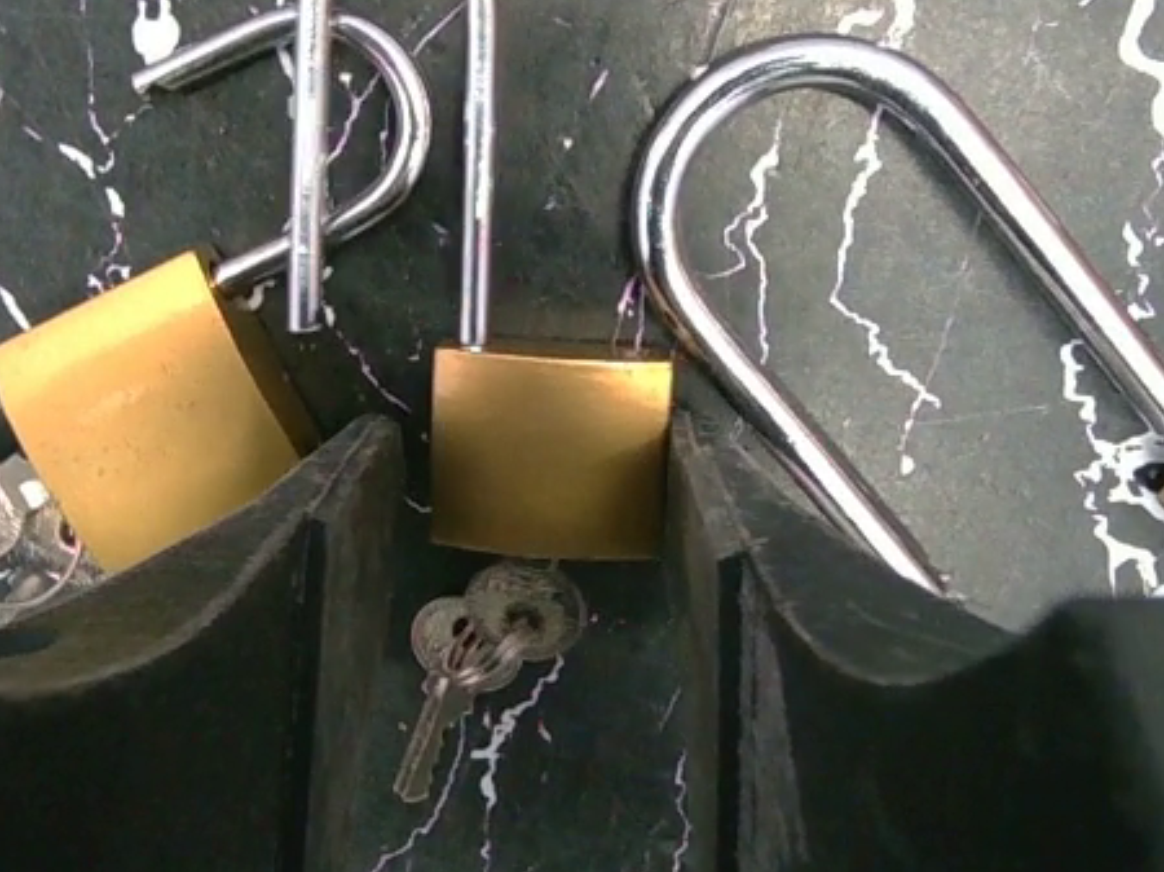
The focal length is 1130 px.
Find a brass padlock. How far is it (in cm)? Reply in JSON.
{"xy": [146, 399], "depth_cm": 13.9}
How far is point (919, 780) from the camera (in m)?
0.05
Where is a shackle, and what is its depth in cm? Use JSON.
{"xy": [831, 63], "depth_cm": 13.9}
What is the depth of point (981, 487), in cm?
15.4
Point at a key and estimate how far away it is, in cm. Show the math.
Position in the image: (526, 601)
Endpoints: (479, 573), (575, 639)
Apparent size = √((575 - 479)² + (639 - 573)²) = 116 px
Physical size ≈ 1.7 cm
Distance = focal length × physical size / apparent size = 1130 × 1.7 / 116 = 16.6 cm
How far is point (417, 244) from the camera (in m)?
0.15
